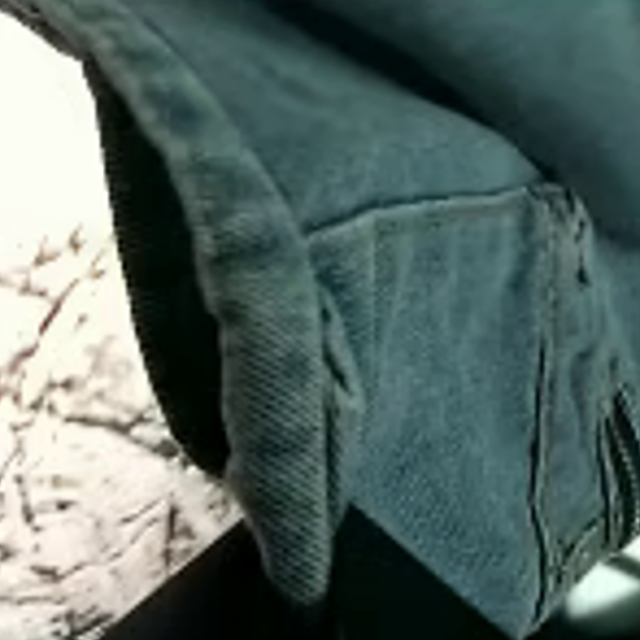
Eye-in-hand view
### Pixel column 45, row 433 is how far from the camera (centimeters)? Tell me briefly.
25.4 centimeters, roughly.

### Give the depth of pixel column 93, row 576 relative to the camera. In centimeters, please. Tell me briefly.
About 27.1 centimeters from the camera.

### Pixel column 45, row 524 — depth (centimeters)? Tell me briefly.
Estimated at 25.9 centimeters.

### Quick one: depth of pixel column 106, row 276 (centimeters)? Answer in a sentence.
It's 25.3 centimeters away.

### Please report the distance between the lens and pixel column 624, row 594. In centimeters, please. Answer in a sentence.
I'd estimate 41.5 centimeters.

### Distance of pixel column 624, row 594 relative to pixel column 106, row 276 (centimeters)? Tell me briefly.
Approximately 26.5 centimeters.

